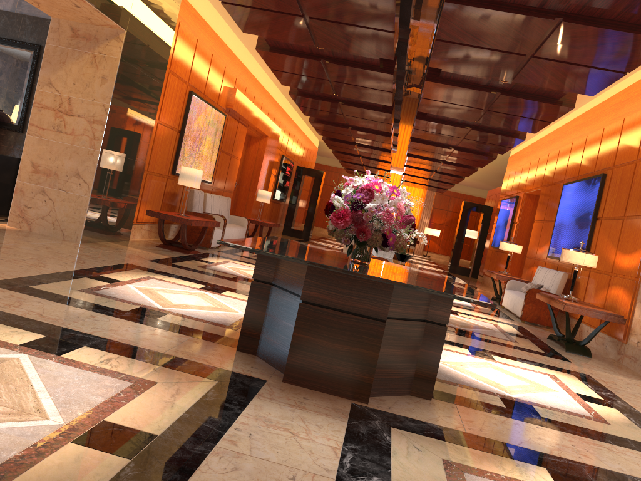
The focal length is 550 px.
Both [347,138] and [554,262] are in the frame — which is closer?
[554,262]

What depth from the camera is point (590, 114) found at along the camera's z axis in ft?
33.5

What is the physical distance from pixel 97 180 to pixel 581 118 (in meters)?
8.78

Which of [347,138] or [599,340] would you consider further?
[347,138]

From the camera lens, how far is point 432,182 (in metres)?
23.0

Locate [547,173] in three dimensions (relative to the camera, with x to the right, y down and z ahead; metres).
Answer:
(4.99, -0.99, 12.20)

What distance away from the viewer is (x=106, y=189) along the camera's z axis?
7326 mm

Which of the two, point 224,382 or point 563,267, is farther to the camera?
point 563,267

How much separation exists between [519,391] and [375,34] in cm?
439

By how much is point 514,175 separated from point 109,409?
1489 cm

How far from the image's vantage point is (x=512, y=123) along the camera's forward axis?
31.7 ft

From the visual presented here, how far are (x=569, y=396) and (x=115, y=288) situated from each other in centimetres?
392

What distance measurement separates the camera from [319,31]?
7068 millimetres

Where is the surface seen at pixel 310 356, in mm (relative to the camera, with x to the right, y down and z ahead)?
(-61, 812, 3257)

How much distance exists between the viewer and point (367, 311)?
10.6 feet

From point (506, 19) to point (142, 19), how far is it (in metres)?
4.60

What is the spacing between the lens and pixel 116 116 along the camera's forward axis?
23.6ft

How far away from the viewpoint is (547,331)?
858 cm

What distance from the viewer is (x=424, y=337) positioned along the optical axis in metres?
3.57

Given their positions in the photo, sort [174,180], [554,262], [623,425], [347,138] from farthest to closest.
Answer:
[347,138] → [554,262] → [174,180] → [623,425]

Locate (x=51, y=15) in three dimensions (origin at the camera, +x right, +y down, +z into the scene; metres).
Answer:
(-3.41, -2.57, 7.04)

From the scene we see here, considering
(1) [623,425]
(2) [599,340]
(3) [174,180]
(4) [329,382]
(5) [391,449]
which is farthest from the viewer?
(3) [174,180]

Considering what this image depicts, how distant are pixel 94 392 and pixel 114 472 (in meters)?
0.71
